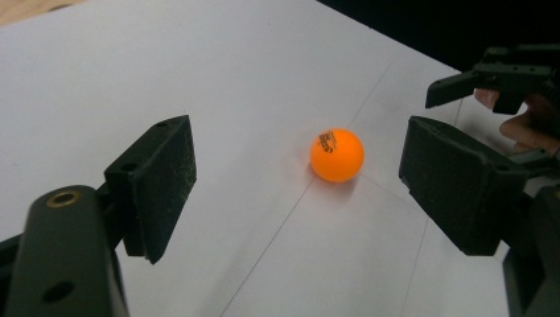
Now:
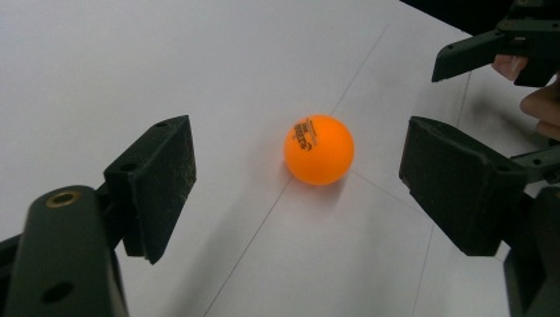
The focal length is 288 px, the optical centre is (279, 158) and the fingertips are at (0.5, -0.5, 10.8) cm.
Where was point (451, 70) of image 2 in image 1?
[440, 99]
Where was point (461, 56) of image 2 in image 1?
[447, 89]
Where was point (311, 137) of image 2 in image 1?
[332, 143]
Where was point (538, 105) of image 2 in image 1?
[513, 129]
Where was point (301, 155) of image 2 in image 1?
[324, 157]
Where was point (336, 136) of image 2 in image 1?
[350, 144]
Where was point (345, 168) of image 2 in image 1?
[357, 169]
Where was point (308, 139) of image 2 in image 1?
[330, 144]
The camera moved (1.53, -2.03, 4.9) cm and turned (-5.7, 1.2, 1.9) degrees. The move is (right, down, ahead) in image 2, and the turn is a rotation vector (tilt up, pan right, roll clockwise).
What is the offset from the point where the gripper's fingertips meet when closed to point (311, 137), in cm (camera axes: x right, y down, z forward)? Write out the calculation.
In image 1: (332, 143)
Lens distortion: small
With the camera's turn undone = (332, 143) rotated by (5.7, -1.2, -1.9) degrees = (325, 112)
Disparity in y = 112 - 137 = -25 px
Pixels from centre = 112 - 158 = -46 px
Depth = (focal length * move down - pixels from centre * move ahead) / disparity = (288 * (-2.03) - (-46) * 4.9) / (-25) = (-584.64 - (-225.4)) / (-25) = -359.24 / (-25) = 14.4 cm
Right of the camera = (x - centre x) * depth / focal length = (311 - 279) * 14.4 / 288 = 1.6 cm
Down from the camera = (y - centre y) * depth / focal length = (137 - 158) * 14.4 / 288 = -1.1 cm
Offset = (right, down, depth) - fingertips = (1.6, -1.1, 14.4) - (0.5, -0.5, 10.8) = (1.1, -0.6, 3.6) cm
Between the fingers? no
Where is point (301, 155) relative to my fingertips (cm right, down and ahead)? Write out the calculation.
In image 1: (324, 157)
Lens distortion: small
With the camera's turn undone = (324, 157) rotated by (5.7, -1.2, -1.9) degrees = (318, 127)
Disparity in y = 127 - 155 = -28 px
Pixels from centre = 127 - 158 = -31 px
Depth = (focal length * move down - pixels from centre * move ahead) / disparity = (288 * (-2.03) - (-31) * 4.9) / (-28) = (-584.64 - (-151.9)) / (-28) = -432.74 / (-28) = 15.5 cm
Right of the camera = (x - centre x) * depth / focal length = (301 - 279) * 15.5 / 288 = 1.2 cm
Down from the camera = (y - centre y) * depth / focal length = (155 - 158) * 15.5 / 288 = -0.2 cm
Offset = (right, down, depth) - fingertips = (1.2, -0.2, 15.5) - (0.5, -0.5, 10.8) = (0.7, 0.3, 4.7) cm
Between the fingers? no
